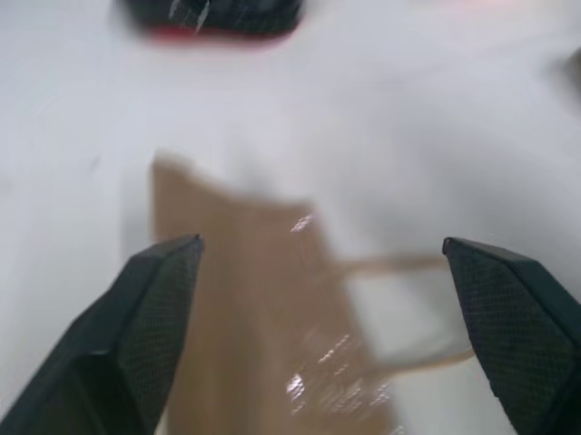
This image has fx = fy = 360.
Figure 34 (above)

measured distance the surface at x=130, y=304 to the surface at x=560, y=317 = 7 centimeters
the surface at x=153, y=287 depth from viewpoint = 7 centimeters
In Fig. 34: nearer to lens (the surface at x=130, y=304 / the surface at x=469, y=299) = the surface at x=130, y=304
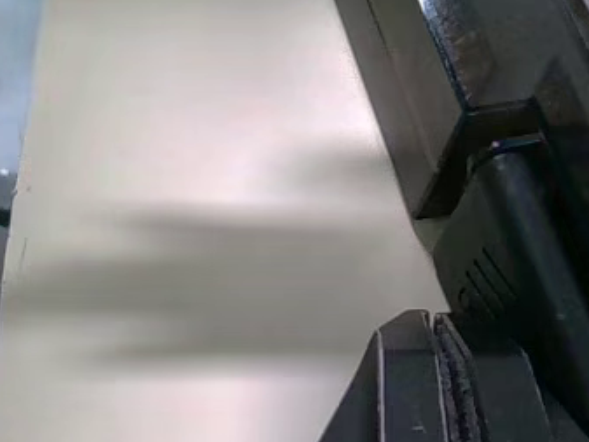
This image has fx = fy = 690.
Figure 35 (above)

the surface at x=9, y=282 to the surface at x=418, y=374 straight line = 7 centimeters
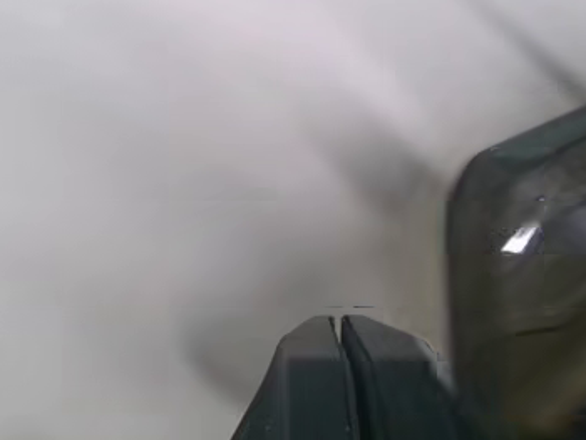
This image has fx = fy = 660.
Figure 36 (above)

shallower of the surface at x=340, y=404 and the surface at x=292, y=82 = the surface at x=340, y=404
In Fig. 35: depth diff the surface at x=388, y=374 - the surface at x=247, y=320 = -4 centimeters
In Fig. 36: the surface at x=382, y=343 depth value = 8 centimeters
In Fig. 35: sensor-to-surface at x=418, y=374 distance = 7 centimeters
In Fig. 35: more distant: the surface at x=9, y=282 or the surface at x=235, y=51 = the surface at x=235, y=51
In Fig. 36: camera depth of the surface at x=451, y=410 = 7 centimeters
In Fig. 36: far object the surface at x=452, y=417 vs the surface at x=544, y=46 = the surface at x=544, y=46
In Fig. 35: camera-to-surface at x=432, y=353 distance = 8 centimeters
